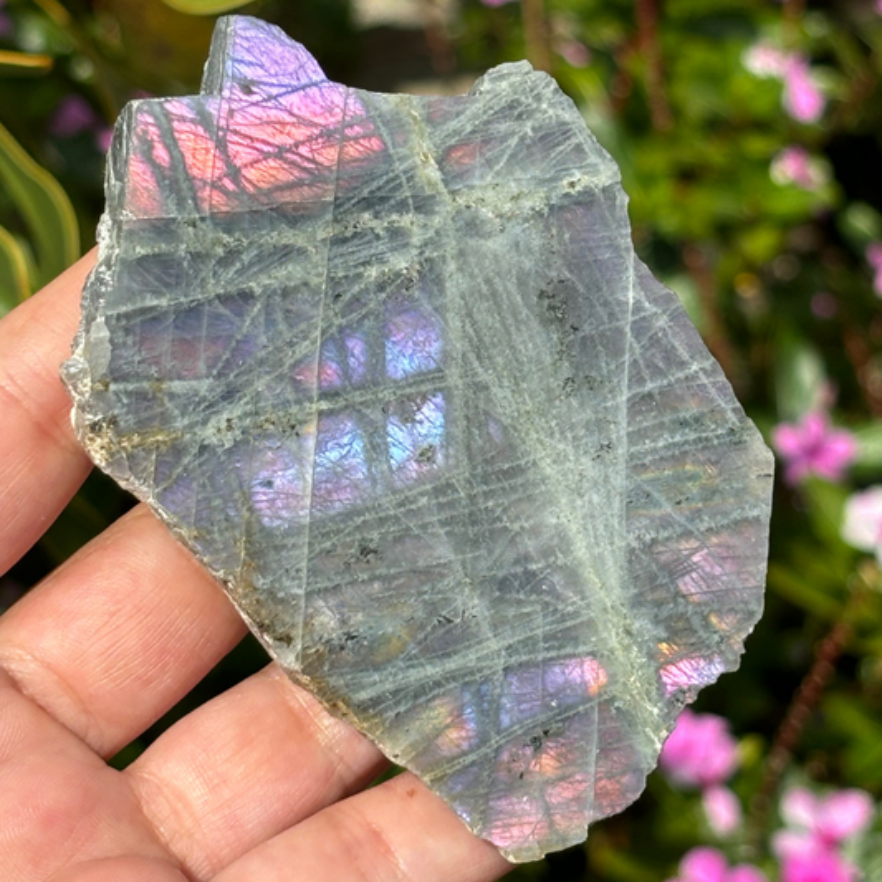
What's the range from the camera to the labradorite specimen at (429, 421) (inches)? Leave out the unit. 7.4
